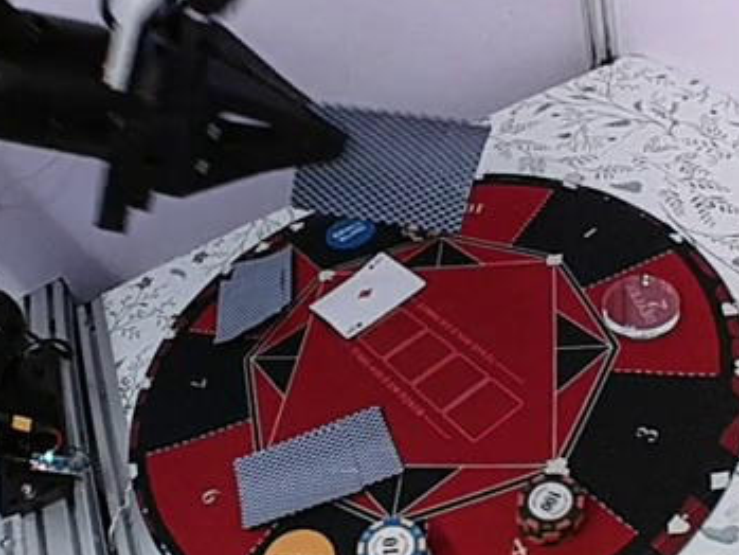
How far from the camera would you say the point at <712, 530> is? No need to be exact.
38 cm
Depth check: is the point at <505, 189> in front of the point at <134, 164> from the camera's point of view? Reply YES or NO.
NO
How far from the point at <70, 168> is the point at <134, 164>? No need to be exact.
50 cm
